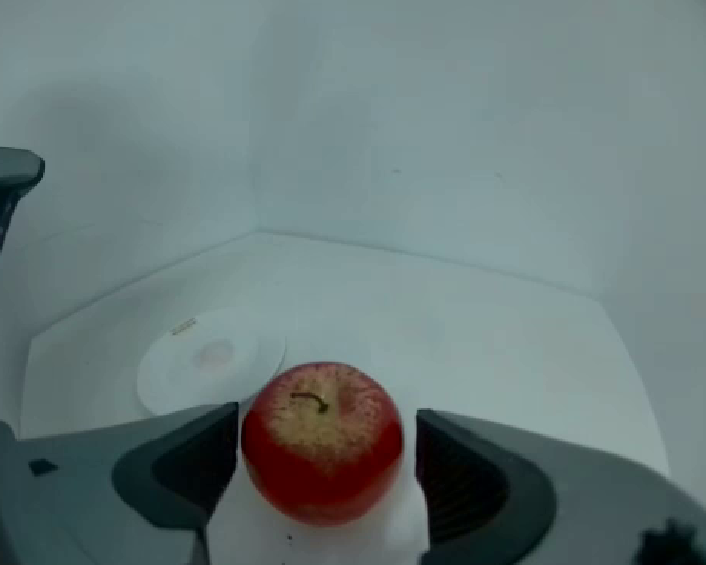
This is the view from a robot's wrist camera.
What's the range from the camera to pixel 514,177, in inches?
12

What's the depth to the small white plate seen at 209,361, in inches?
8

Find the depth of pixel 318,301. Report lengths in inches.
12

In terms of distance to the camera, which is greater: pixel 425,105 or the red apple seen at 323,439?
pixel 425,105

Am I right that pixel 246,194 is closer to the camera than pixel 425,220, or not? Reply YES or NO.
NO

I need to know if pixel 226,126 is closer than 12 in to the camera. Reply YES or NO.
NO

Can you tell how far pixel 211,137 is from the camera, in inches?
18

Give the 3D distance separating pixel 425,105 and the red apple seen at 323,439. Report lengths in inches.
18

